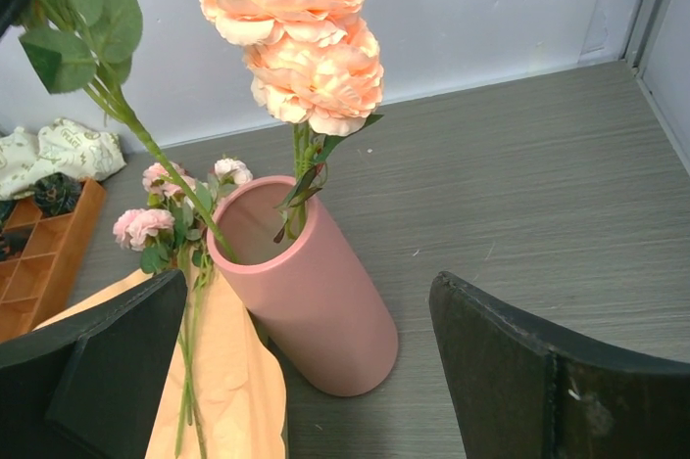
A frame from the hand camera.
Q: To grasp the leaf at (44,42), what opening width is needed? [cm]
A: about 2.7 centimeters
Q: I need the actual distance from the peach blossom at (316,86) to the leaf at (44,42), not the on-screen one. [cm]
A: about 13.1 centimeters
